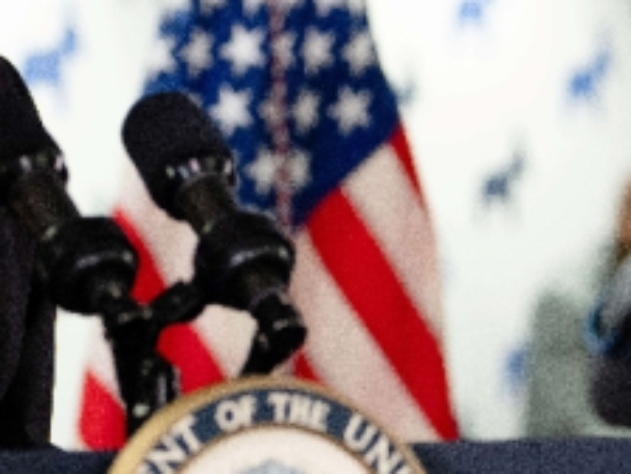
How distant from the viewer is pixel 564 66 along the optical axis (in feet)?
26.7

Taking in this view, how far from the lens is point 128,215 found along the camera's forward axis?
292 centimetres

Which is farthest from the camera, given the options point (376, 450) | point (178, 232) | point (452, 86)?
point (452, 86)

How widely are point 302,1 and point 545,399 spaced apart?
4968mm

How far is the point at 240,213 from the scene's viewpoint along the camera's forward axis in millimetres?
943

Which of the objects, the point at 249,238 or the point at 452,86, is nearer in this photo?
the point at 249,238

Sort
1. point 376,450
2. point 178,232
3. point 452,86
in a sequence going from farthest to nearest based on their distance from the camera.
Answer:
1. point 452,86
2. point 178,232
3. point 376,450

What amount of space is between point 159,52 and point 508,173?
16.2 ft

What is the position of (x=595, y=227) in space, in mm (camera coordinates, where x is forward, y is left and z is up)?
(8227, -949, 34)

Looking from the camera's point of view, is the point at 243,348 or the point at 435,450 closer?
the point at 435,450

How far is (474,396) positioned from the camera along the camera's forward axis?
7710mm

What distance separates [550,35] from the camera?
8068 mm

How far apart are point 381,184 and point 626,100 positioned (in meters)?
5.48

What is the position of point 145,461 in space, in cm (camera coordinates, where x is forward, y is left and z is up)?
(86, 6, -8)

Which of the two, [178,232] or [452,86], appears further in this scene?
[452,86]

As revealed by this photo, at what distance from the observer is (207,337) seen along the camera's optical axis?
2.92 m

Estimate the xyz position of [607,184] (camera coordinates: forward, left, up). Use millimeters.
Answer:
(8286, -995, 178)

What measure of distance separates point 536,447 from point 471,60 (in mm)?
6801

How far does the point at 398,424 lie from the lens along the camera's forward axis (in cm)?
307

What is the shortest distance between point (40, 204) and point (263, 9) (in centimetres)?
207

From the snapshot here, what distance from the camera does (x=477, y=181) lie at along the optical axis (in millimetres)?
7768

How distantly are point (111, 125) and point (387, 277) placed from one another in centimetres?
341

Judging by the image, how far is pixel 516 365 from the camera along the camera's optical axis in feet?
25.8
